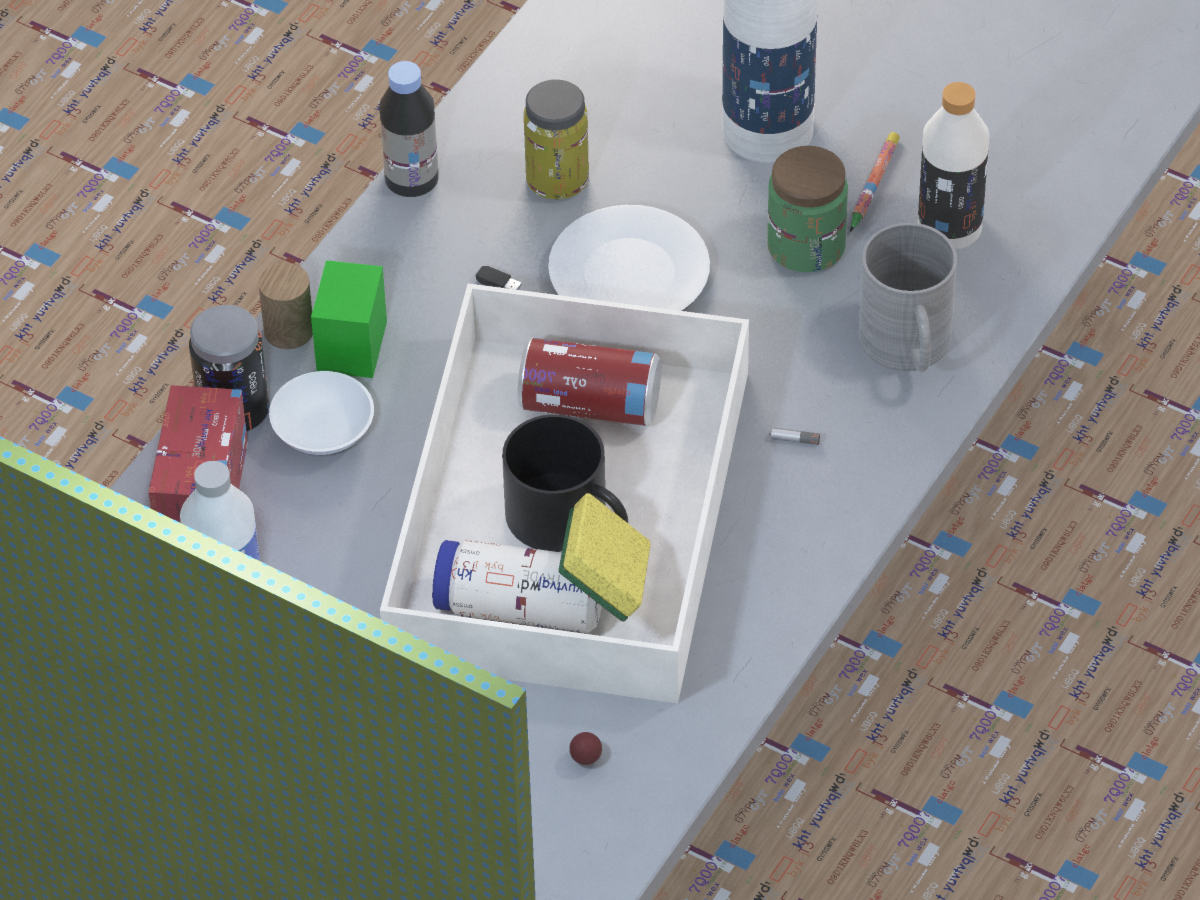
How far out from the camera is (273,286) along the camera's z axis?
4.070 meters

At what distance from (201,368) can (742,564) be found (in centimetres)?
51.5

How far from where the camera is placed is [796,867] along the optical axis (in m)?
4.629

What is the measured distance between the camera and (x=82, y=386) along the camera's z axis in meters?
5.058

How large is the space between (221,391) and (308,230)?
4.073ft

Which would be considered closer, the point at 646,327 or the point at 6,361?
the point at 646,327

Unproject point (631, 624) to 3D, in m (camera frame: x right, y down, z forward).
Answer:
(0.028, 0.153, 3.901)

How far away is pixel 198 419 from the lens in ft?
12.992

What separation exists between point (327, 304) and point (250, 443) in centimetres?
14.4

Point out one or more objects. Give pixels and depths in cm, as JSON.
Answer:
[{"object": "mug", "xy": [907, 296], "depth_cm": 400.4}, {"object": "ball", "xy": [585, 748], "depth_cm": 378.9}]

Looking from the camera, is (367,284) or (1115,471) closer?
(367,284)

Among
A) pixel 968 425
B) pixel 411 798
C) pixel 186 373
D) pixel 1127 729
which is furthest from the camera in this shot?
pixel 186 373

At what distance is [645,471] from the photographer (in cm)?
401.0

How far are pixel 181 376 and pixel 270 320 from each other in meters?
0.994

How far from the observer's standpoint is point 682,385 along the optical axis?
4073 mm

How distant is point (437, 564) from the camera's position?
3.868m

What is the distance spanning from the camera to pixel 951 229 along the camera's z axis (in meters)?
4.156

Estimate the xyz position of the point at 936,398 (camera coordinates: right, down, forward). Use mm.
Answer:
(307, -47, 4063)
